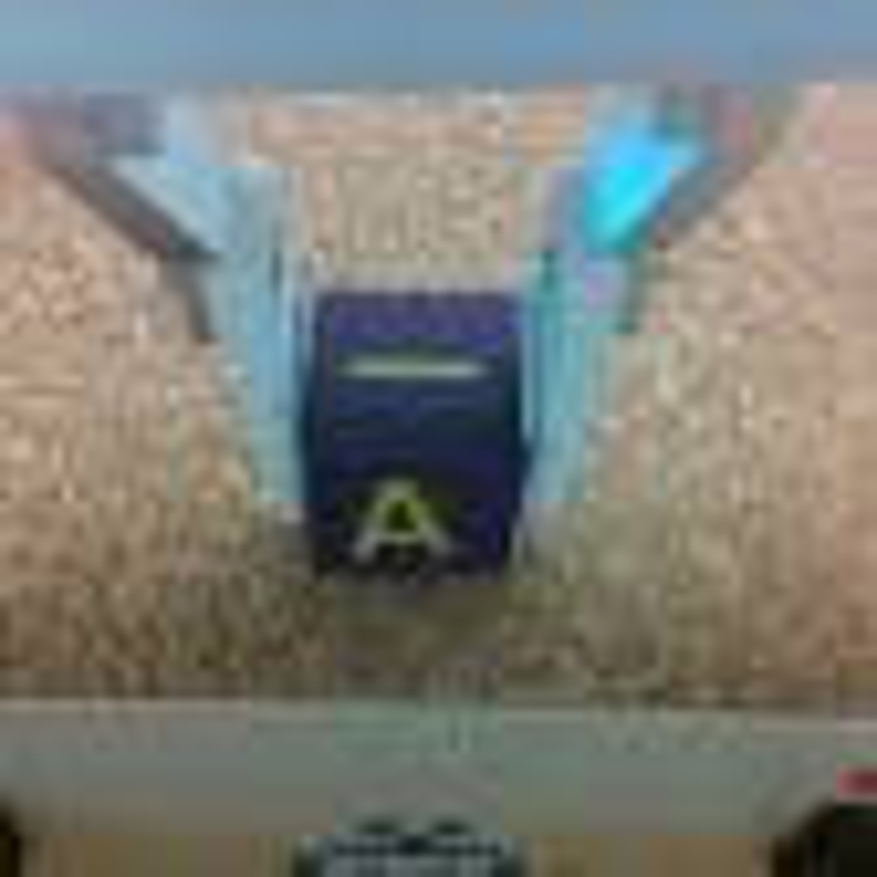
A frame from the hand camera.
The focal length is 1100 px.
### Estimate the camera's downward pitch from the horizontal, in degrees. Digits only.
52

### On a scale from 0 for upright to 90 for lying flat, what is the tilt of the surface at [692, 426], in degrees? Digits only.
90

